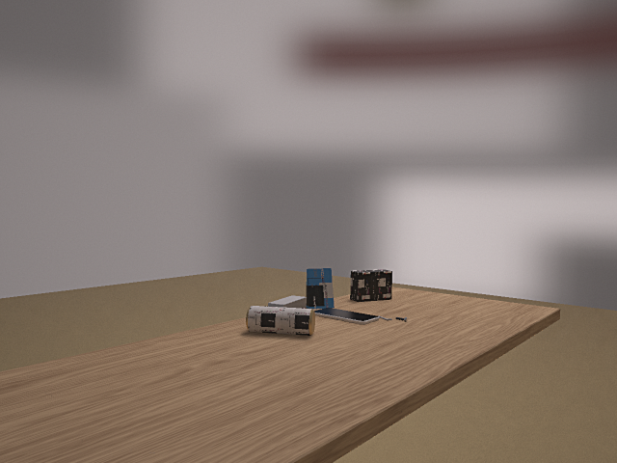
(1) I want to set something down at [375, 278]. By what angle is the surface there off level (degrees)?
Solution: 90
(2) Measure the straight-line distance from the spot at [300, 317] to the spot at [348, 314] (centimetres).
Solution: 21.5
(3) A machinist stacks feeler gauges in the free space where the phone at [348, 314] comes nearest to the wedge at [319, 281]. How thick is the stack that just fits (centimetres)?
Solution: 2.9
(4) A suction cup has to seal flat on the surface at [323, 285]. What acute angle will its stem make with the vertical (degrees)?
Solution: 76
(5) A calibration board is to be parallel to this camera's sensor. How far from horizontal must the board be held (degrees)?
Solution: 87
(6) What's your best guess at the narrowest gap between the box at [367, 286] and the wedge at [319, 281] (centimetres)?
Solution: 9.7
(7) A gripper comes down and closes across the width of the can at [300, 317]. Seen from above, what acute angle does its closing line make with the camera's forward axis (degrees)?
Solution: 10
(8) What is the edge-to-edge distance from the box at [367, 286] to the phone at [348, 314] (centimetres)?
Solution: 14.5
